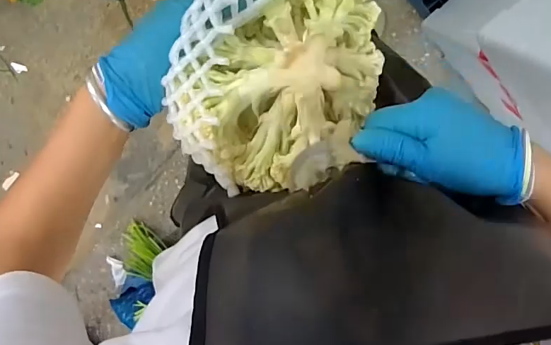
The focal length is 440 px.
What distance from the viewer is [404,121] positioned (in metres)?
0.293

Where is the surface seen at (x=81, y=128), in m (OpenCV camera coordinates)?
(-0.138, -0.030, 0.288)

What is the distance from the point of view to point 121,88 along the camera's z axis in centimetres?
28.4

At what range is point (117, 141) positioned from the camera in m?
0.311

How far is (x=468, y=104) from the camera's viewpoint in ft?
0.935

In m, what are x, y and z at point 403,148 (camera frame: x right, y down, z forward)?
(0.087, -0.016, 0.288)

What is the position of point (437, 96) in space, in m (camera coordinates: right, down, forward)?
(0.116, -0.054, 0.293)

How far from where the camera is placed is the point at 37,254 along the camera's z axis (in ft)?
0.987

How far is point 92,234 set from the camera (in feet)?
5.505

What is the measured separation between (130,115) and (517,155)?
0.274m

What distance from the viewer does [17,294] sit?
242 mm

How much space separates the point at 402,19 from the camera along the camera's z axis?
1.291 m

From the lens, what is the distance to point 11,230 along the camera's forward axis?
291 mm
